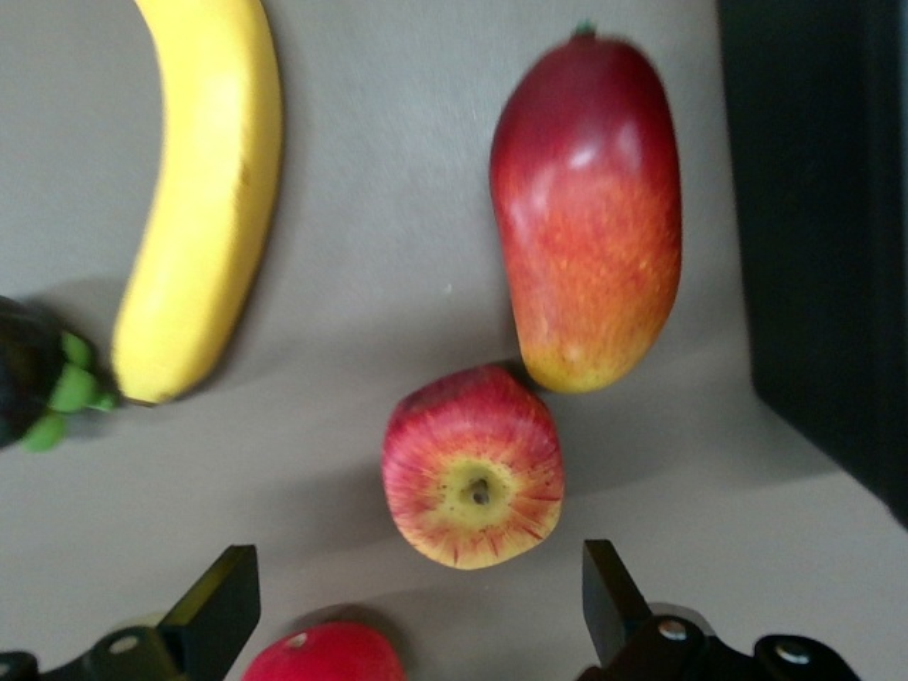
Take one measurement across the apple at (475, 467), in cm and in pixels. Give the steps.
Physical span ~ 6.1 cm
Opposite edges: (386, 495), (558, 443)
Span in the image = sqrt((558 - 386)**2 + (495 - 443)**2) = 180 px
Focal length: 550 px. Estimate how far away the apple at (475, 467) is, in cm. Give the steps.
Depth = focal length * physical span / span in the image = 550 * 6.1 / 180 = 18.6 cm
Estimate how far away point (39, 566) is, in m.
0.259
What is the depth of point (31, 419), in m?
0.206
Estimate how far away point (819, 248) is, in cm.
16.5
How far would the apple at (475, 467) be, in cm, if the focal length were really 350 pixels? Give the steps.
Depth = focal length * physical span / span in the image = 350 * 6.1 / 180 = 11.9 cm
